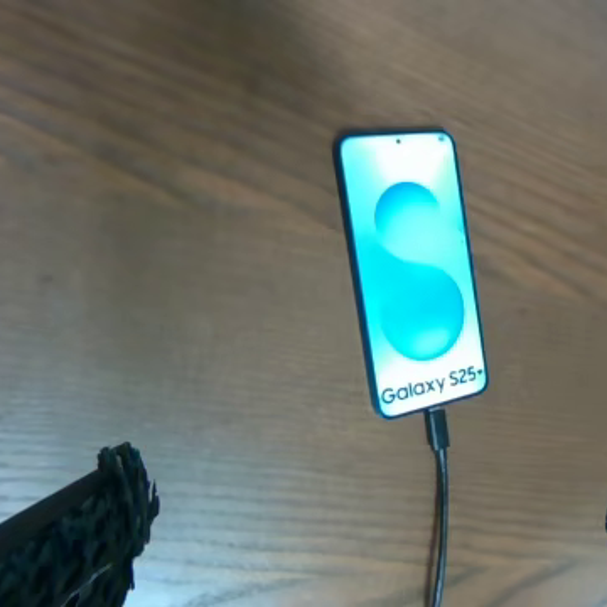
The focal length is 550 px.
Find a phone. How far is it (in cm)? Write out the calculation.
Location: (397, 166)
Opposite edges: (392, 131), (431, 405)
Apparent size = √((431 - 392)² + (405 - 131)²) = 277 px
True size ≈ 15.6 cm
Depth = focal length · true size / apparent size = 550 · 15.6 / 277 = 31.0 cm
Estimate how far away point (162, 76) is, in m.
0.261
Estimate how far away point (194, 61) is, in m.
0.267
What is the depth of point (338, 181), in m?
0.299
